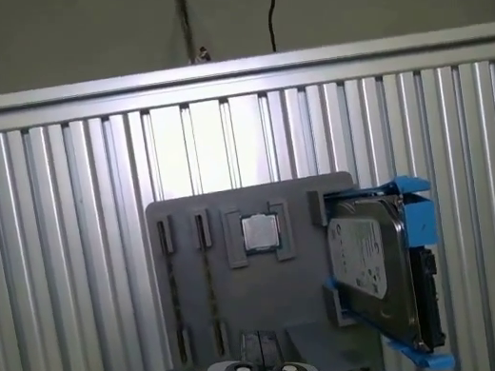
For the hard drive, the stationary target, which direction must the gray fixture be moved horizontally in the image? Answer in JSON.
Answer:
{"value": "right"}
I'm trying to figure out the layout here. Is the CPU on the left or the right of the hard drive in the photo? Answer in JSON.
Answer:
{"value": "left"}
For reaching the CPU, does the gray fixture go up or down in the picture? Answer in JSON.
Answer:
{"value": "up"}
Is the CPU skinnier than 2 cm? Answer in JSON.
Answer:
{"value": false}
